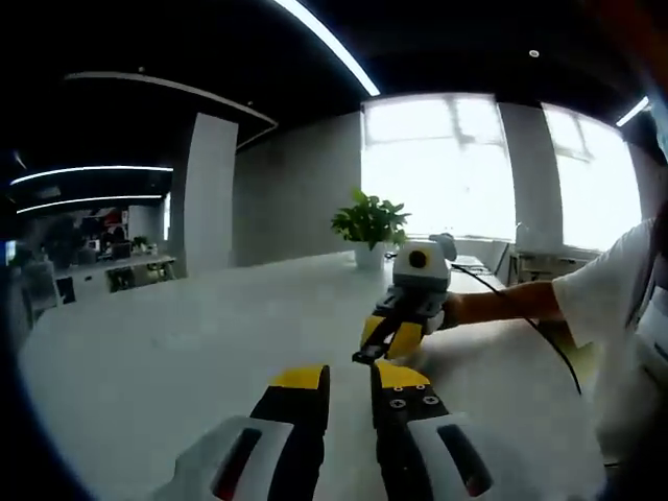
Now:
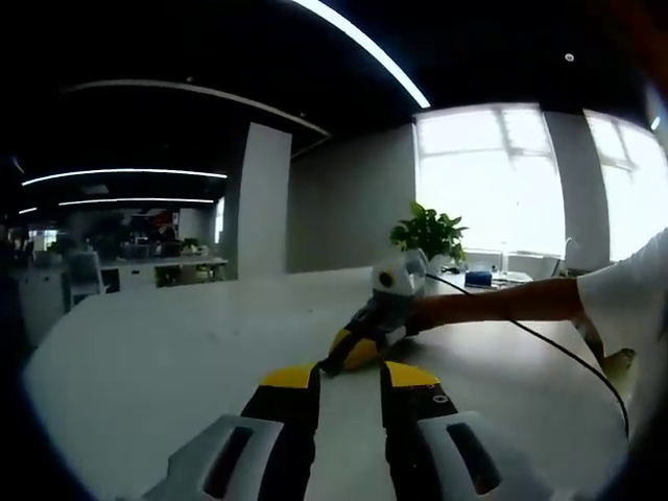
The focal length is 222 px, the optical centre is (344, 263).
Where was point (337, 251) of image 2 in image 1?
[283, 241]
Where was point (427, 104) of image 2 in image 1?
[376, 92]
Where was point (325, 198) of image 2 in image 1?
[270, 188]
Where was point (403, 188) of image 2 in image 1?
[348, 176]
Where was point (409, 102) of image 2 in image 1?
[358, 90]
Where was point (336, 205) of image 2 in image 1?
[281, 194]
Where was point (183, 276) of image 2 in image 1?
[135, 277]
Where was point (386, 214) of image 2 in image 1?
[330, 202]
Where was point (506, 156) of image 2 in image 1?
[457, 143]
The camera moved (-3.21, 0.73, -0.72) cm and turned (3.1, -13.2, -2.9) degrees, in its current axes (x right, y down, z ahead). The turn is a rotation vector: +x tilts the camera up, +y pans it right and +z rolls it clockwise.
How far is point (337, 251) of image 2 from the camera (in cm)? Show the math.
Match in image 1: (283, 241)
Lens distortion: small
Without the rotation = (283, 241) rotated by (-3.1, 13.2, 2.9) degrees = (337, 252)
Parallax in y = 252 - 251 = 1 px, too small to triangulate
Estimated depth ≈ 357.8 cm
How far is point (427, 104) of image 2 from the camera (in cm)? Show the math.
Match in image 1: (376, 92)
Lens distortion: too large to triangulate
Estimated depth ≈ 197.2 cm
